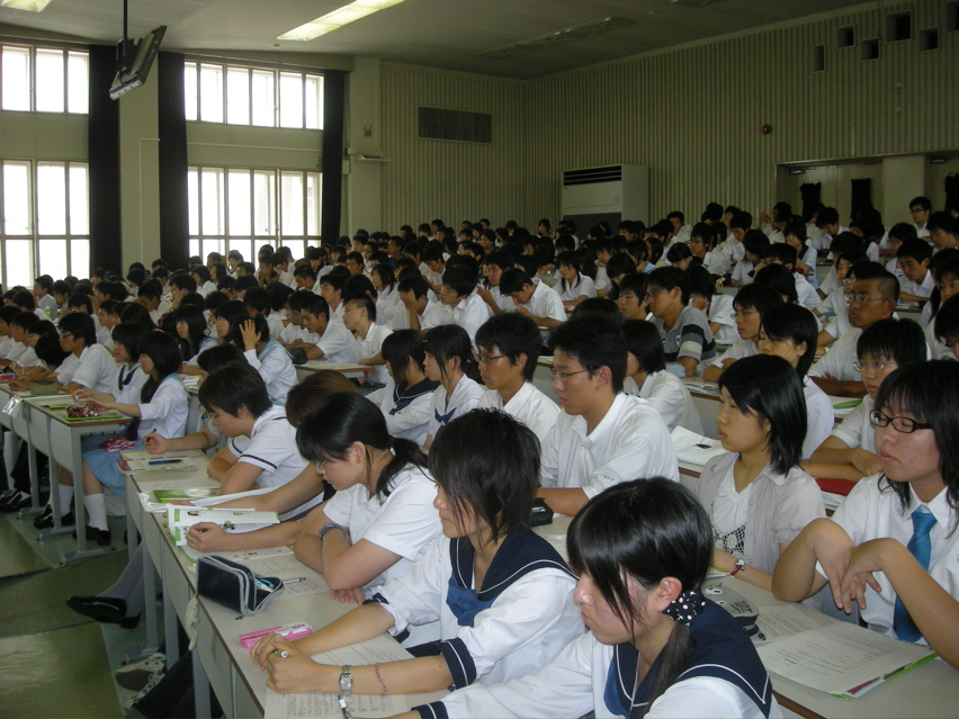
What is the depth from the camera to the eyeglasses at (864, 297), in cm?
390.0
